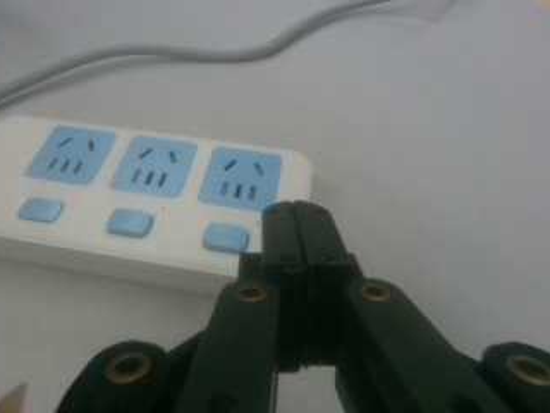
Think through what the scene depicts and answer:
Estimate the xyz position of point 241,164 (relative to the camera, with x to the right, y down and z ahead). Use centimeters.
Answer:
(-1.6, -2.0, 17.8)

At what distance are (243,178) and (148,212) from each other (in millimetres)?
45

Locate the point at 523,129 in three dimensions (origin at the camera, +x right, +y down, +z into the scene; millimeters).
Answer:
(157, -49, 243)

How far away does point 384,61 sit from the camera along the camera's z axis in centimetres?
27.5

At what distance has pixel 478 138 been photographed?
237mm

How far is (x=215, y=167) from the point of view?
176mm

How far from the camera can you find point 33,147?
0.18 m

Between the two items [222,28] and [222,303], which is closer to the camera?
[222,303]

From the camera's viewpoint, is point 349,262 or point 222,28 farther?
point 222,28

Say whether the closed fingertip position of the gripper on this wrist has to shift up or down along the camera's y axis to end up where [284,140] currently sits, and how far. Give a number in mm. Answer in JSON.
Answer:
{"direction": "up", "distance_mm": 47}

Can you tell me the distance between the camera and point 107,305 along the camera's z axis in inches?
6.54

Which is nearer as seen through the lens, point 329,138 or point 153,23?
point 329,138

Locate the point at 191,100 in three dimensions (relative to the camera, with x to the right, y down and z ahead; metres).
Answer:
(-0.055, -0.070, 0.243)

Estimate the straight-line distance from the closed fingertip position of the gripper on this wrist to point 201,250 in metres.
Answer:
0.05

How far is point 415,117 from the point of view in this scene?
244 mm

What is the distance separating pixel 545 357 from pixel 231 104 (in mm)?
217

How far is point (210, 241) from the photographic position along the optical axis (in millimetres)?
152

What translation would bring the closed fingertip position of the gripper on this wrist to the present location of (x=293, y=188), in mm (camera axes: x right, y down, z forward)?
(4, -15, 60)

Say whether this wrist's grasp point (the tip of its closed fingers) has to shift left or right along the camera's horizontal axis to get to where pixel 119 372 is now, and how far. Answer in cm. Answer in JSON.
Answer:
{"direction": "left", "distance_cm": 2.8}

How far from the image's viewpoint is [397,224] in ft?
0.65

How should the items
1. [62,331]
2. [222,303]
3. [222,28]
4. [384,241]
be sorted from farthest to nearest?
[222,28]
[384,241]
[62,331]
[222,303]

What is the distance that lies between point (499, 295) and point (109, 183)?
7.49 inches

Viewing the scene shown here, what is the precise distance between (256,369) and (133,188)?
0.13 m

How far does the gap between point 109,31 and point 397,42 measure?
0.22m

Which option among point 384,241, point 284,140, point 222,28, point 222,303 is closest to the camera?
point 222,303

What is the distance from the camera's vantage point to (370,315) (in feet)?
0.22

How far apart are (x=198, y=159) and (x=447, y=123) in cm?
16.3
